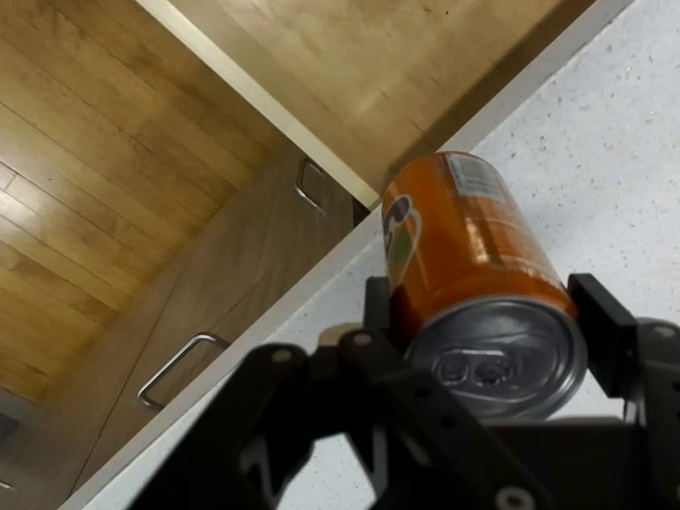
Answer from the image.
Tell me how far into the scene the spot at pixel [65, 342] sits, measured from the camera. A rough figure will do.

140 centimetres

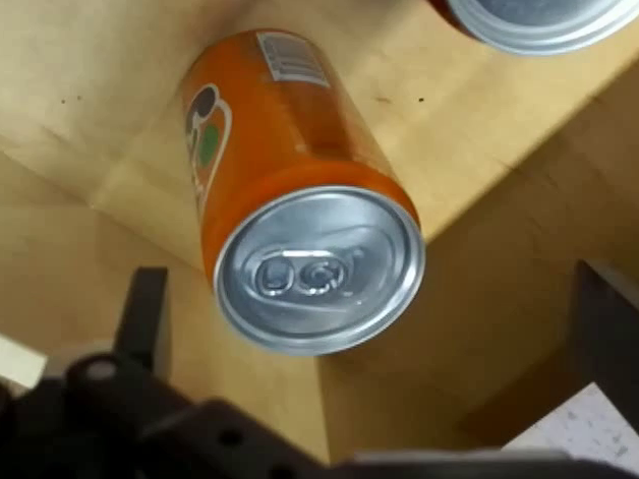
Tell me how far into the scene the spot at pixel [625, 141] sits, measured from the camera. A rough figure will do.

32 centimetres

